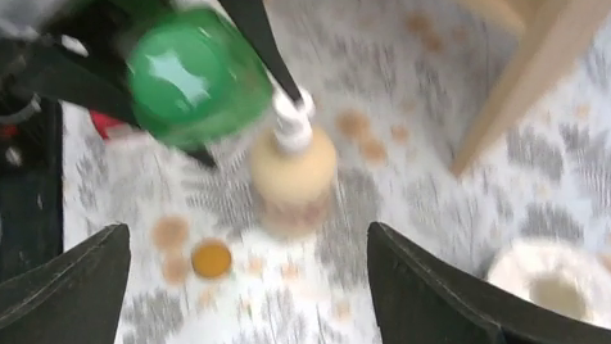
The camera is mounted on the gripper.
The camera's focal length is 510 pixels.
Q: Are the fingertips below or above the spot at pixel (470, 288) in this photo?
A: Above.
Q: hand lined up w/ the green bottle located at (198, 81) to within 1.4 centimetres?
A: No.
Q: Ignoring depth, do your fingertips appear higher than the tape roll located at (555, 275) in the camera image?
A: Yes.
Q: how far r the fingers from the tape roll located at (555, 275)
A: Approx. 34.5 centimetres.
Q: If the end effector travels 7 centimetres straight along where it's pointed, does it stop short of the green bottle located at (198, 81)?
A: No.
